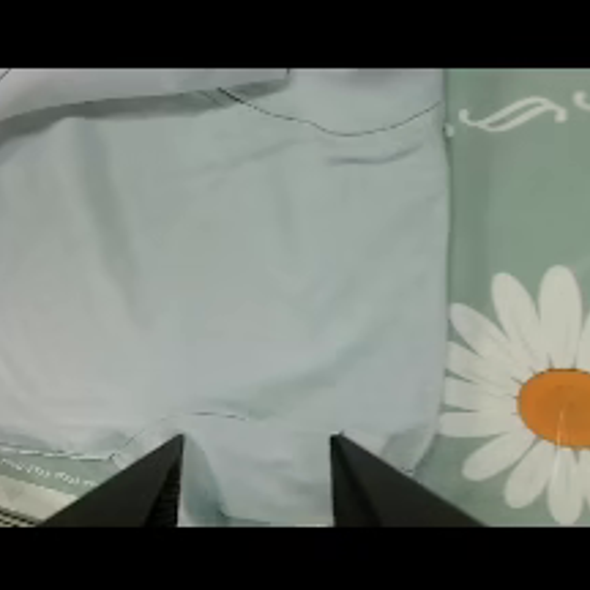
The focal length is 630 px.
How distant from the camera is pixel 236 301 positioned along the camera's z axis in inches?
12.30

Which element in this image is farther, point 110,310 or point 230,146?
point 110,310

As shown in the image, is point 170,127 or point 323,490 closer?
point 170,127

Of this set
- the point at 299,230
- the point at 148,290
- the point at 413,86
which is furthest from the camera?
the point at 148,290

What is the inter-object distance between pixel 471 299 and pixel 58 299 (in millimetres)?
247

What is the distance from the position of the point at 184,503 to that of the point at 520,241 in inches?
10.49

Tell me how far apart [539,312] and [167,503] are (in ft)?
0.53

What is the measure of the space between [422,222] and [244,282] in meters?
0.09

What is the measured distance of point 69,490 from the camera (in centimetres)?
49.0

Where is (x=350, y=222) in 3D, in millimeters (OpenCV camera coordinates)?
(23, -30, 265)

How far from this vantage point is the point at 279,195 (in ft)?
0.89

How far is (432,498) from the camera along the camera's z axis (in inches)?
5.77

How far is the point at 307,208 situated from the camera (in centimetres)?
27.0

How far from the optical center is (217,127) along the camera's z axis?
0.27 m

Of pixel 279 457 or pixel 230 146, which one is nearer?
pixel 230 146

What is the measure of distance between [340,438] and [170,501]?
0.06 metres

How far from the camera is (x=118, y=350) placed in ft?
1.22

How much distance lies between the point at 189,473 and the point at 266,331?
0.14 meters

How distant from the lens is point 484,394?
276mm

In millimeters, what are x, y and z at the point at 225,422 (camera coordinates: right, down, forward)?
(-40, 73, 356)

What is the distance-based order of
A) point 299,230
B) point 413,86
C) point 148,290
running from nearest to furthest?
point 413,86 → point 299,230 → point 148,290

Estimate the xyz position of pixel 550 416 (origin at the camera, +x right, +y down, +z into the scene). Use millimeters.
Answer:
(106, 51, 267)

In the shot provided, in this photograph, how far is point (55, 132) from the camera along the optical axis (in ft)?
1.03
